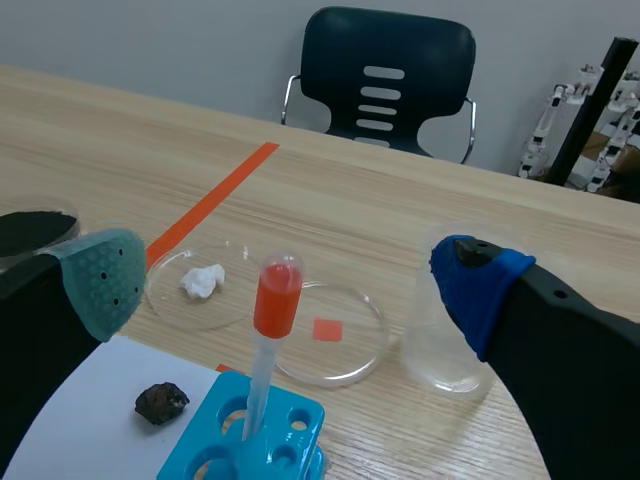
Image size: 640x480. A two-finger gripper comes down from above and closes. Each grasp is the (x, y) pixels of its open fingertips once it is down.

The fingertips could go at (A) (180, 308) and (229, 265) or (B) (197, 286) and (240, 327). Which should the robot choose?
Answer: A

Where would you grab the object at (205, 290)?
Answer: [[166, 292], [239, 280]]

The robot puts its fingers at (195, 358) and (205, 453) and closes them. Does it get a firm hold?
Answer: No

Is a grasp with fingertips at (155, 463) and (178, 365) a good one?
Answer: Yes

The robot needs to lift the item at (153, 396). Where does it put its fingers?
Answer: [[108, 450], [211, 372]]

